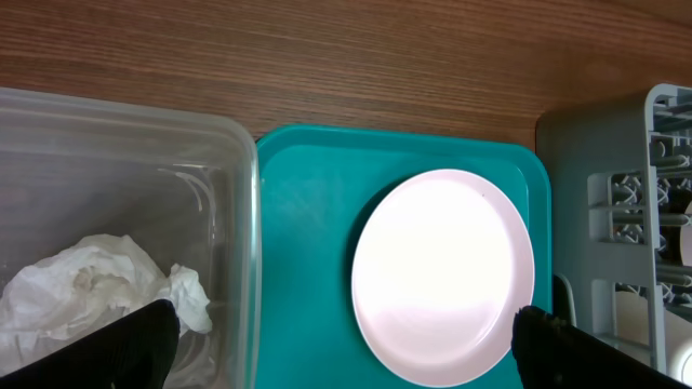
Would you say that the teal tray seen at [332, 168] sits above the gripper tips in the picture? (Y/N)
Y

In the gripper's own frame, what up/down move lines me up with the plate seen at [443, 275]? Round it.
down: 14 cm

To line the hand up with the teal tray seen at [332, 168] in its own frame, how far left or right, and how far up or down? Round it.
left: 1 cm / down: 4 cm

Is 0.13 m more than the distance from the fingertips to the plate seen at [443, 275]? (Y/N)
N

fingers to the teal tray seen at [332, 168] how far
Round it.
21 cm

